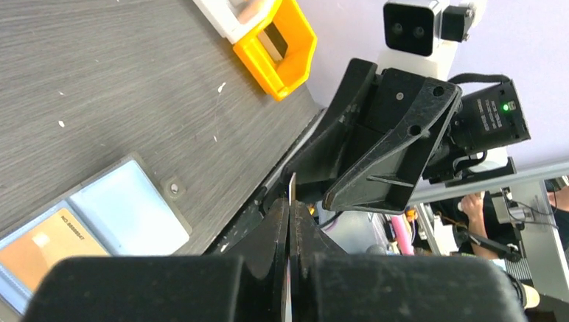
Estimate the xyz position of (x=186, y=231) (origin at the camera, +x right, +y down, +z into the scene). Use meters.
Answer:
(-0.098, 0.070, 0.318)

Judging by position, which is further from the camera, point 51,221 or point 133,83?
point 133,83

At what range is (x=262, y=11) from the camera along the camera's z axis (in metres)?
0.493

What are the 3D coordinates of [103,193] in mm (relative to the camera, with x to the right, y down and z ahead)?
(-157, 28, 279)

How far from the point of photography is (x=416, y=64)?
0.246 metres

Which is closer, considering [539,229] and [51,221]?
[51,221]

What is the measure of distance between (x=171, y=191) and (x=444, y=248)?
137.2 cm

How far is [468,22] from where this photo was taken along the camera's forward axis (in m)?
0.224

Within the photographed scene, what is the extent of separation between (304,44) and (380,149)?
0.476 metres

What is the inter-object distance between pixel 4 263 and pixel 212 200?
21.3 centimetres

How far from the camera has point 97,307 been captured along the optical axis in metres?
0.031

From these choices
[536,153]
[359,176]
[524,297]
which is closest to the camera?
[359,176]

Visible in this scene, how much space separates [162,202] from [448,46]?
27.9cm

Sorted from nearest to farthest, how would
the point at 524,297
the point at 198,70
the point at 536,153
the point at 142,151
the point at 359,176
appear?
the point at 359,176 → the point at 142,151 → the point at 198,70 → the point at 524,297 → the point at 536,153

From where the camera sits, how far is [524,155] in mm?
710

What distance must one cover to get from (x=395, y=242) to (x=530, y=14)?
626mm

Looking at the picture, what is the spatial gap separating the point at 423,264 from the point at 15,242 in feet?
0.941

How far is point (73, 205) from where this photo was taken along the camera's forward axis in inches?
10.54

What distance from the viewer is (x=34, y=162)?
0.260 metres

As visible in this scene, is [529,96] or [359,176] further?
[529,96]

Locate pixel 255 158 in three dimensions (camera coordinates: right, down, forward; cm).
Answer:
(-4.5, -0.4, 50.3)

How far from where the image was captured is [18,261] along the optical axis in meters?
0.225

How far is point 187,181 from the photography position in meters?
0.382
